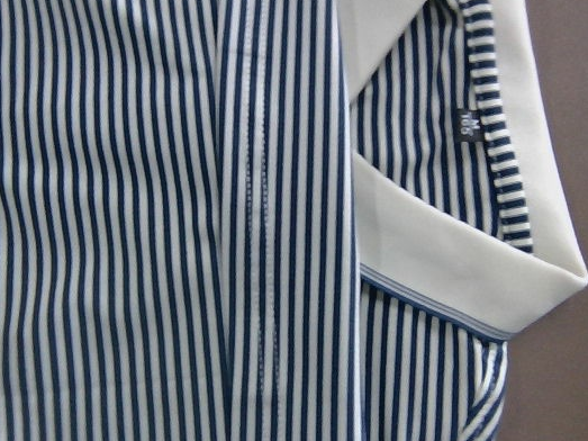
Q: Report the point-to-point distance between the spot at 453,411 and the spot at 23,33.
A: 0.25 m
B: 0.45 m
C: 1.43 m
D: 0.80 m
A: A: 0.25 m
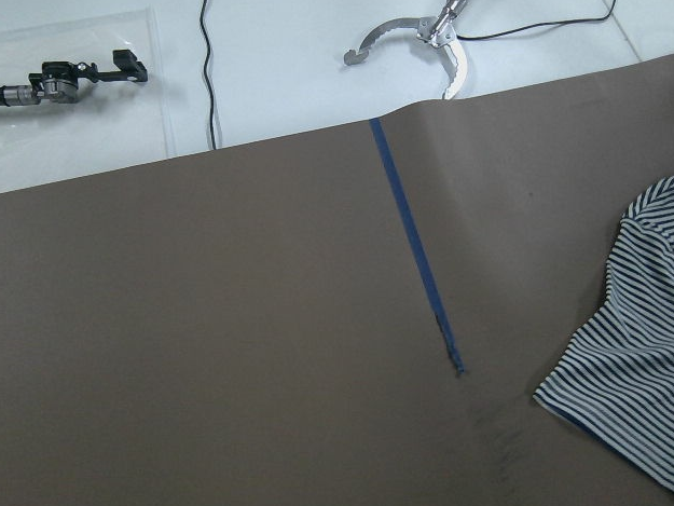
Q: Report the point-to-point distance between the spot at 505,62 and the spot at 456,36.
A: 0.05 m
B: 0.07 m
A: B: 0.07 m
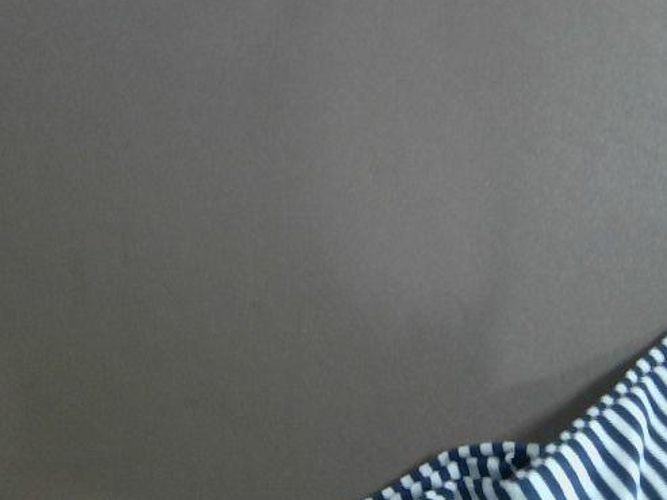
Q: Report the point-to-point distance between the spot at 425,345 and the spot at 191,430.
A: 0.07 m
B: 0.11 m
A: A: 0.07 m
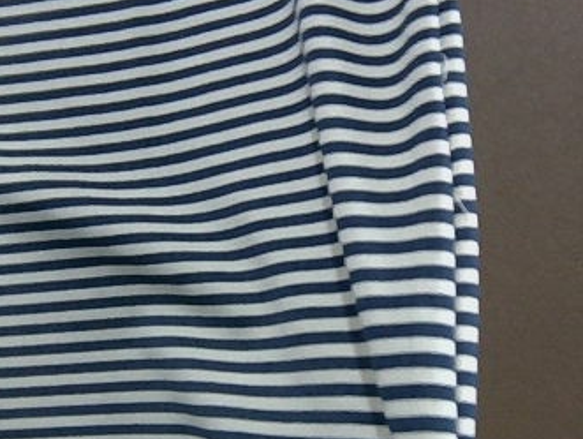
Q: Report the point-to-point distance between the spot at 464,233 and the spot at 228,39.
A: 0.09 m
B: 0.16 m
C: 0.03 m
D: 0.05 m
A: A: 0.09 m
